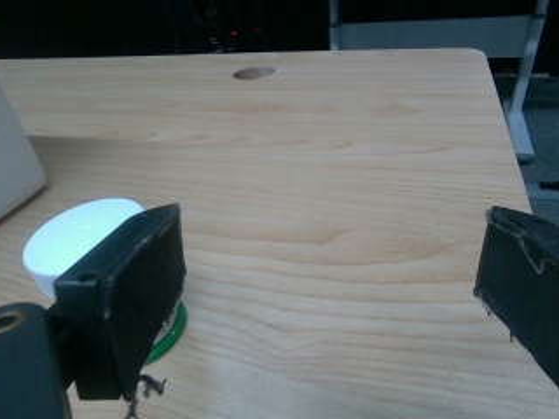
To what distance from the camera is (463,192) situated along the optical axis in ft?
0.710

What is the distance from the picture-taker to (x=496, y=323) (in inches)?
5.74

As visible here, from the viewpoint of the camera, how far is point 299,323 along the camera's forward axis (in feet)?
0.515

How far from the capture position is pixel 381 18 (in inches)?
56.31

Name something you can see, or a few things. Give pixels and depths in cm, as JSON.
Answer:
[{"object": "bottle", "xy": [81, 236], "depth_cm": 13.5}]

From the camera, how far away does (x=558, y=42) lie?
1.606 meters

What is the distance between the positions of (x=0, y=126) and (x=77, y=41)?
1.839 meters

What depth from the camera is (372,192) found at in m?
0.226

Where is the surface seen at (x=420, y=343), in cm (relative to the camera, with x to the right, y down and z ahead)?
(5.4, 5.1, 14.3)

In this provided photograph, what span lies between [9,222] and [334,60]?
0.365 m

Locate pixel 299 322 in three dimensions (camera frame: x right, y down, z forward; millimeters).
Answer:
(8, 47, 158)

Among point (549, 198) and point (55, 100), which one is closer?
point (55, 100)

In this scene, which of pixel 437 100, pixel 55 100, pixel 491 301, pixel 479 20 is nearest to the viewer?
pixel 491 301

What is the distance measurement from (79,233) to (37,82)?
0.479 m

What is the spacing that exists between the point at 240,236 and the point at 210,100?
0.220m

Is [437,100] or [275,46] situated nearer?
[437,100]

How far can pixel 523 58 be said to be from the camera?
132.8 centimetres

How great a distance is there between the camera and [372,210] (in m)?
0.213
